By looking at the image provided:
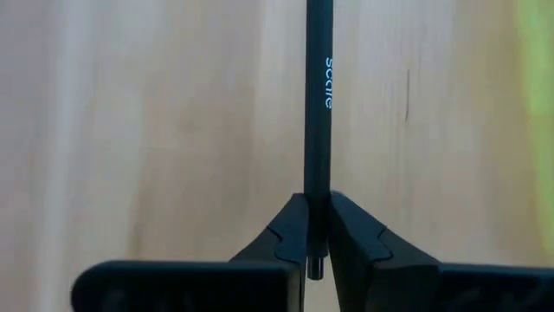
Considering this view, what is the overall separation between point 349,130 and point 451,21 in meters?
0.073

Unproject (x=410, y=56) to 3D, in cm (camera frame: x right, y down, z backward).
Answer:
(6.3, -4.9, -13.3)

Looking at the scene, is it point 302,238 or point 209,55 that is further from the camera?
point 209,55

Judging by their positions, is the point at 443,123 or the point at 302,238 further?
the point at 443,123

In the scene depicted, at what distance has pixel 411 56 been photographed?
0.133 metres

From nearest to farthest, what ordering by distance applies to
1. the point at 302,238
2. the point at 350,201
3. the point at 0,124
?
the point at 302,238 → the point at 350,201 → the point at 0,124

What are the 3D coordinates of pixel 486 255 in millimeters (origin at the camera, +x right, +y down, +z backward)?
(99, 46, -133)

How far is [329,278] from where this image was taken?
0.429ft

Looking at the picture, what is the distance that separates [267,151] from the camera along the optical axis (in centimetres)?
13.1

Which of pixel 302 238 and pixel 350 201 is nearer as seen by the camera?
pixel 302 238

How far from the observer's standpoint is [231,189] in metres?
0.130

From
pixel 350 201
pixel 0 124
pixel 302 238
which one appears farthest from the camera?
pixel 0 124

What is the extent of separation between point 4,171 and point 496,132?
0.231 metres

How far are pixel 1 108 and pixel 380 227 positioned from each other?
168mm

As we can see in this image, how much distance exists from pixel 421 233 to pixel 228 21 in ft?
0.443

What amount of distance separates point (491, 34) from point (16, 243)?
0.243 metres

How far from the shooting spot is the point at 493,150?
133mm

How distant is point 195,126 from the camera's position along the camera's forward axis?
0.426 feet

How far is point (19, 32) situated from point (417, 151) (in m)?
0.193

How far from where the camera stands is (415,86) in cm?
13.3

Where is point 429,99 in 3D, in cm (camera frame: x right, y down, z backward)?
(7.2, -2.8, -13.3)

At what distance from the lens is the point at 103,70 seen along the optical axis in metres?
0.129

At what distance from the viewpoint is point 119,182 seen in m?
0.128
